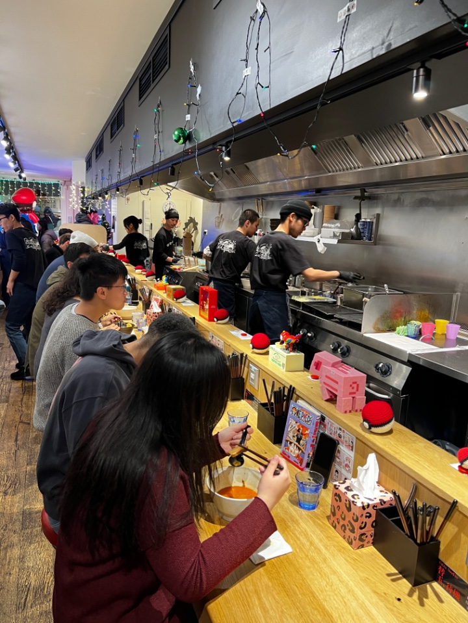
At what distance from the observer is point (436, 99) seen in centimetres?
199

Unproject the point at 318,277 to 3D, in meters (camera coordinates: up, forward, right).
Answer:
(0.27, 3.40, 0.67)

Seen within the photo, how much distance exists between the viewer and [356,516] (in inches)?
49.6

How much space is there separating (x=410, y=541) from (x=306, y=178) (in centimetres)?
364

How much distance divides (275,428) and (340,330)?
1477 mm

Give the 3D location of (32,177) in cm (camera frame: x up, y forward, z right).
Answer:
(596, 1895, -895)

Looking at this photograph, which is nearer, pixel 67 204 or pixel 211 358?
pixel 211 358

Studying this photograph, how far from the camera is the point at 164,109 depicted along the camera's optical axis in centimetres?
496

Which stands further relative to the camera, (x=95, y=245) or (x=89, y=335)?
(x=95, y=245)

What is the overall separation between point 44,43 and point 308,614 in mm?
5854

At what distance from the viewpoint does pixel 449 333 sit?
2.94m

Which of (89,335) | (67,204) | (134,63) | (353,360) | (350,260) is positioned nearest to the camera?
(89,335)

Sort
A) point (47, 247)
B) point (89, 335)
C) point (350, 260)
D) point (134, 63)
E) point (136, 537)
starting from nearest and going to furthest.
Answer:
1. point (136, 537)
2. point (89, 335)
3. point (350, 260)
4. point (134, 63)
5. point (47, 247)

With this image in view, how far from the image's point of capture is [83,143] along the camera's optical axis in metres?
11.2

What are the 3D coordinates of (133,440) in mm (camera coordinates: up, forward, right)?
(-298, 984, -231)

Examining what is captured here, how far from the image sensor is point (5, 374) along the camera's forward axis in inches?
194

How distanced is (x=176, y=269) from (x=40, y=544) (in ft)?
13.5

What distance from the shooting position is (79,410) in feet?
4.73

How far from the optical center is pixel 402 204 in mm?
3578

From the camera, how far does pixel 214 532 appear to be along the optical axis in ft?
4.39

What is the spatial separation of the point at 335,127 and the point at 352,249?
1.75m

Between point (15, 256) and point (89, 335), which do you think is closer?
point (89, 335)

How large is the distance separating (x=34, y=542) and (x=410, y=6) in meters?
3.11
